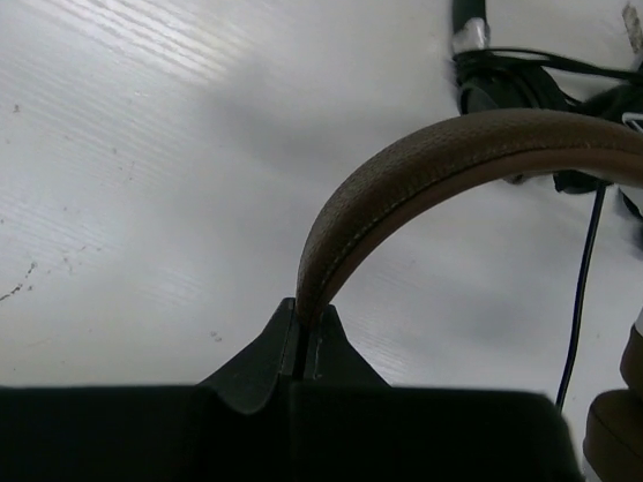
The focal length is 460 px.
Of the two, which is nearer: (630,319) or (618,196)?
(618,196)

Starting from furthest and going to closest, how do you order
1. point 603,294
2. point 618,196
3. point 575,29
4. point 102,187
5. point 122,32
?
point 603,294 → point 618,196 → point 575,29 → point 102,187 → point 122,32

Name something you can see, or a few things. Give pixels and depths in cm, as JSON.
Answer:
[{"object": "brown headband", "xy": [466, 151], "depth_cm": 10.7}]

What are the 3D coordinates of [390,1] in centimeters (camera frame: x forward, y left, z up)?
(26.0, -3.9, 13.6)

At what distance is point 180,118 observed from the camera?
26.0cm

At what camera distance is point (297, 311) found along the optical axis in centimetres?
12.0

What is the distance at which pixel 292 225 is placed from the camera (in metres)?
0.291

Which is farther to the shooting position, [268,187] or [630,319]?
[630,319]

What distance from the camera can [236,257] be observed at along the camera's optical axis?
0.291m

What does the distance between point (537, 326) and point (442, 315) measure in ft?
0.276

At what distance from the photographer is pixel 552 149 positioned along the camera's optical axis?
10.7cm

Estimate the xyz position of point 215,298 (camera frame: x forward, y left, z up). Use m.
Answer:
(0.297, 0.069, -0.038)

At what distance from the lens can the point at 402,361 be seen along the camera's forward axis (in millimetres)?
339

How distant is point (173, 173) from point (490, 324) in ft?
0.823

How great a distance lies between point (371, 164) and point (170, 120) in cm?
17.7

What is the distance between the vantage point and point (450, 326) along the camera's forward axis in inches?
13.26

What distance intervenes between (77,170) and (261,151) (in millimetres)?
104

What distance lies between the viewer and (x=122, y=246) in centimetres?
27.6
